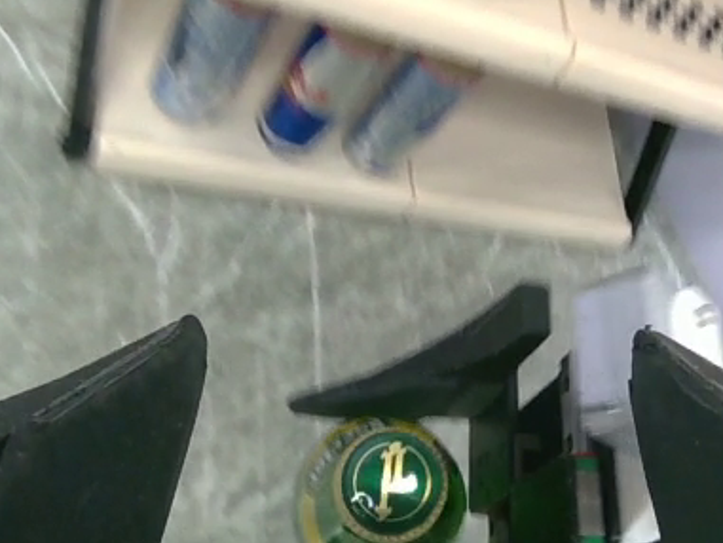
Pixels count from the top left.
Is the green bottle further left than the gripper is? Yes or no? Yes
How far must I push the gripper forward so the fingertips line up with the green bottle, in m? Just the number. 0.013
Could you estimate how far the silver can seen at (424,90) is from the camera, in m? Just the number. 0.478
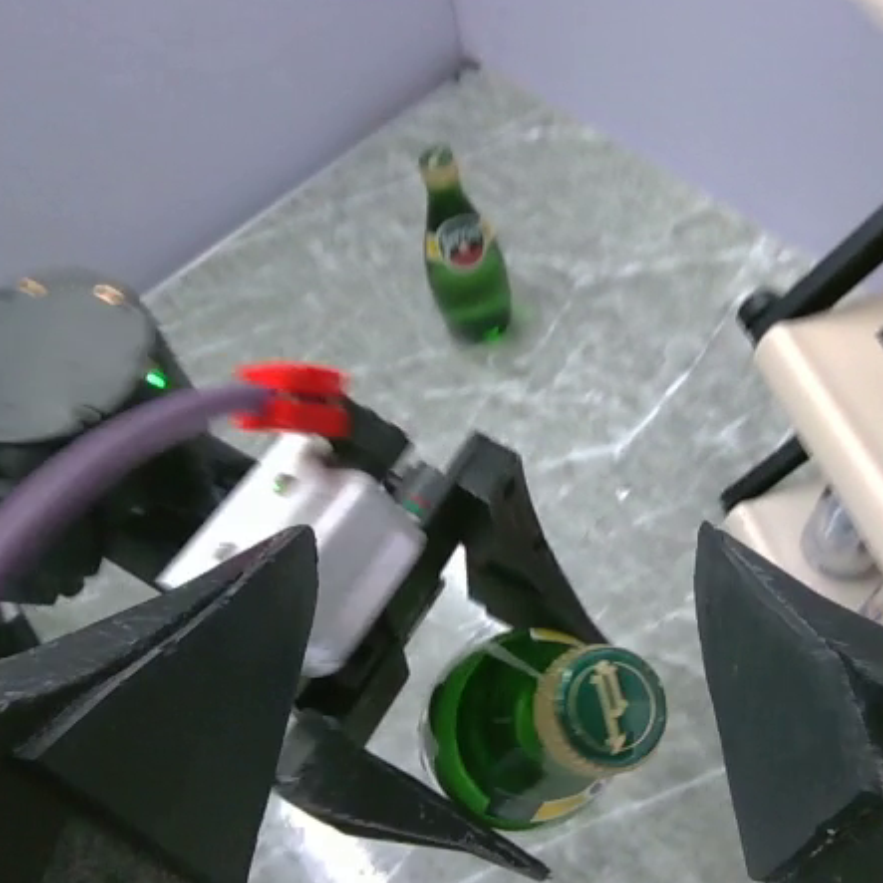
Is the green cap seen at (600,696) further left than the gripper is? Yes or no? No
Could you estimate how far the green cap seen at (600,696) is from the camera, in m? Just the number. 0.170
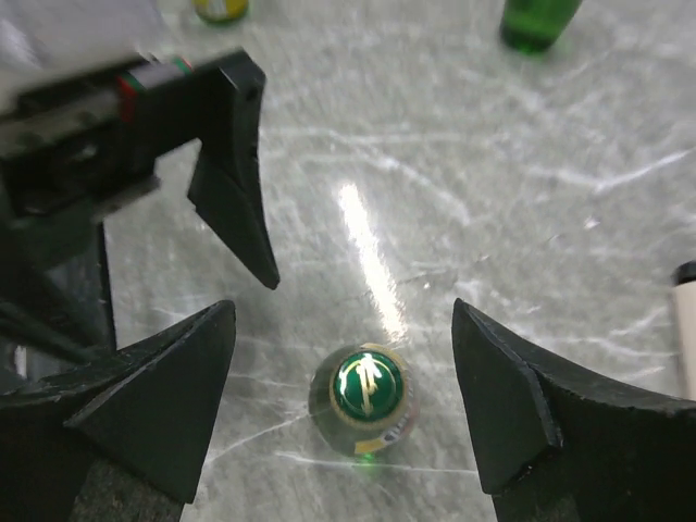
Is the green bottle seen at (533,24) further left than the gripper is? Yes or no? No
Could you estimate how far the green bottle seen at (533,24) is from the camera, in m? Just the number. 0.405
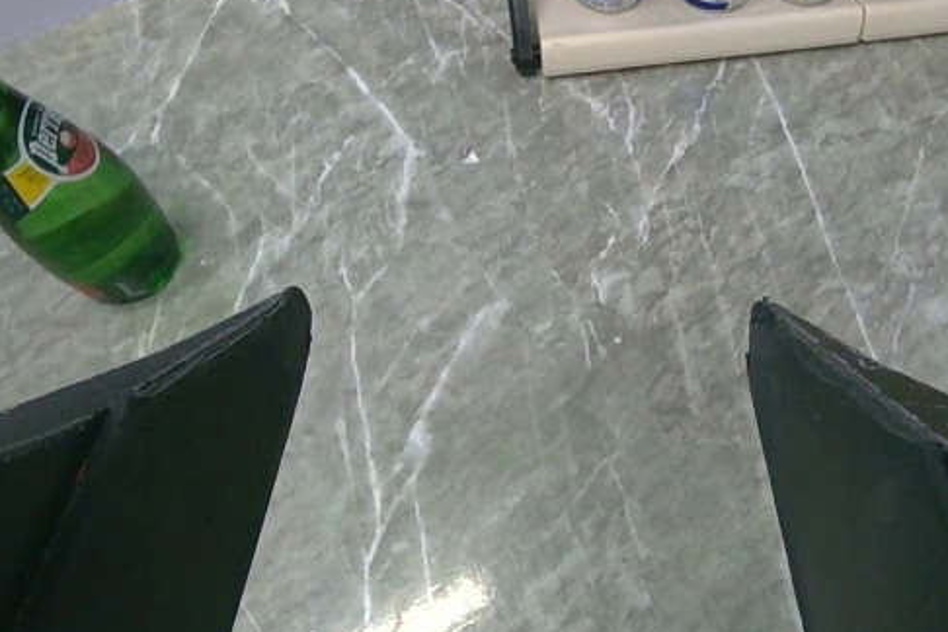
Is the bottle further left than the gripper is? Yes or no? Yes
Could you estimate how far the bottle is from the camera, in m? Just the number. 0.374
